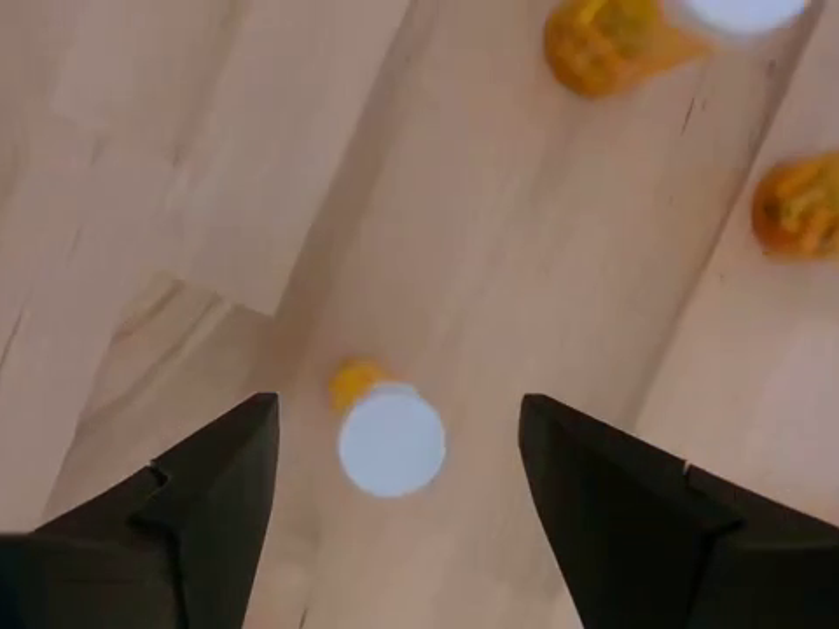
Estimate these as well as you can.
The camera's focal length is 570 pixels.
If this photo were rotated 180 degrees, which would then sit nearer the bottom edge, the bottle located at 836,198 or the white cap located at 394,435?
the bottle

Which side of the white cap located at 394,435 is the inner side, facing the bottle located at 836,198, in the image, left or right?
right

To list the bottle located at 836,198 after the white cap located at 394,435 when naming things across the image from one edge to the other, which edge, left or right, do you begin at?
left

